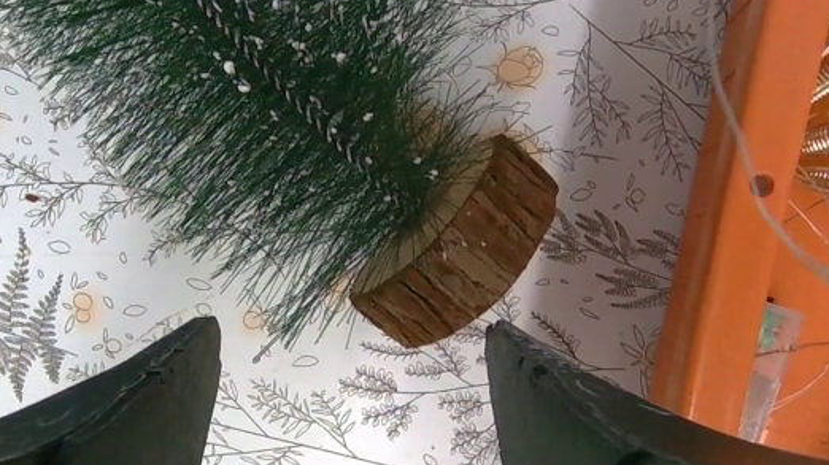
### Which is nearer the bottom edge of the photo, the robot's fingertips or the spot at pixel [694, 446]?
the spot at pixel [694, 446]

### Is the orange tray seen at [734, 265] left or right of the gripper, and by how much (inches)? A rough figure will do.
right 4

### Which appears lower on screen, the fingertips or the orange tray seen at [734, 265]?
the fingertips

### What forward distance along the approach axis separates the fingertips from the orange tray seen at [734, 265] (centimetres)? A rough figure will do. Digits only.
2

